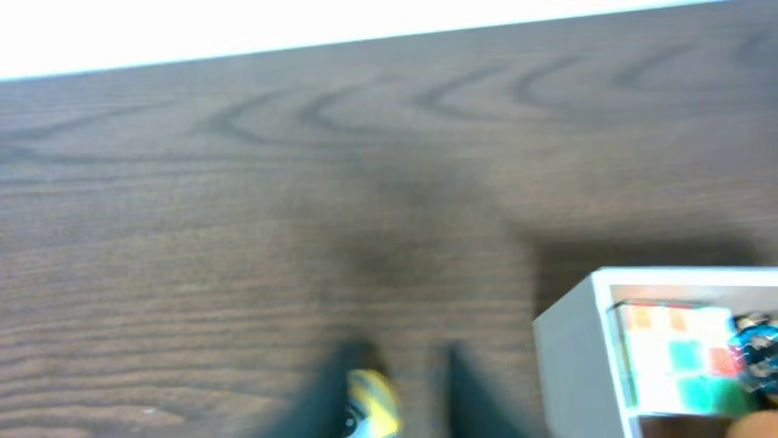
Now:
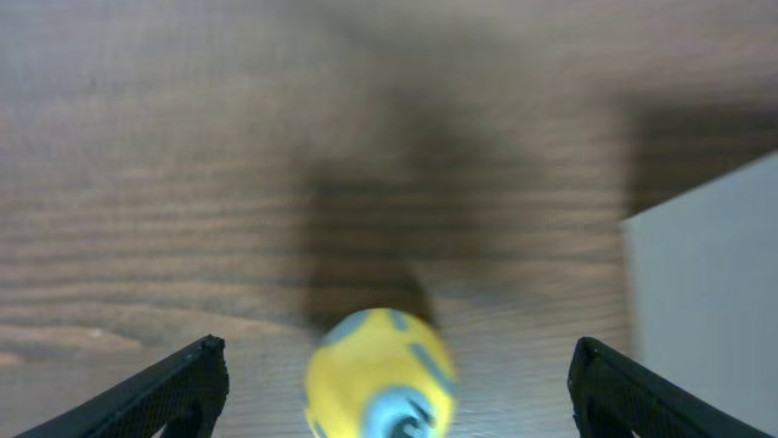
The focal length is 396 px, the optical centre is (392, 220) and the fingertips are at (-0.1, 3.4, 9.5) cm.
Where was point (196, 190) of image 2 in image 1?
[232, 300]
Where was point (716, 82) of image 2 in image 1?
[590, 224]
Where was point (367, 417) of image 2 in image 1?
out of view
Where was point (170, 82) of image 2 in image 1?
[218, 219]
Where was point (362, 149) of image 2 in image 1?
[352, 270]
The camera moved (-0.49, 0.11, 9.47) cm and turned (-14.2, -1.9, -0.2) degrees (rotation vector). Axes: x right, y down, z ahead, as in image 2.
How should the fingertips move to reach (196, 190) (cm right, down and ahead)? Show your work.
In image 1: (232, 300)
Lens distortion: small
Corrected for the turn = (232, 300) rotated by (14.2, 1.9, 0.2) degrees = (250, 200)
Parallax in x = 250 - 196 = 54 px
Pixels from centre = 250 - 392 = -142 px
Depth = (focal length · move right - pixels from centre · move ahead) / parallax = (396 · (-0.49) - (-142) · 9.47) / 54 = (-194.04 - (-1344.74)) / 54 = 1150.7 / 54 = 21.3 cm
Right of the camera = (x - centre x) · depth / focal length = (196 - 392) · 21.3 / 396 = -10.5 cm
Down from the camera = (y - centre y) · depth / focal length = (190 - 220) · 21.3 / 396 = -1.6 cm
From the fingertips = (right, down, depth) - fingertips = (-10.5, -1.6, 21.3) - (-0.1, 3.4, 9.5) = (-10.4, -5.0, 11.8) cm
Between the fingers? no
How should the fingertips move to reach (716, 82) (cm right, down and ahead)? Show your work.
In image 1: (590, 224)
Lens distortion: small
Corrected for the turn = (590, 224) rotated by (14.2, 1.9, 0.2) degrees = (613, 124)
Parallax in x = 613 - 716 = -103 px
Pixels from centre = 613 - 392 = 221 px
Depth = (focal length · move right - pixels from centre · move ahead) / parallax = (396 · (-0.49) - 221 · 9.47) / (-103) = (-194.04 - 2092.87) / (-103) = -2286.91 / (-103) = 22.2 cm
Right of the camera ≈ 18.5 cm
Down from the camera ≈ -7.8 cm
From the fingertips = (right, down, depth) - fingertips = (18.5, -7.8, 22.2) - (-0.1, 3.4, 9.5) = (18.6, -11.2, 12.7) cm
Between the fingers? no
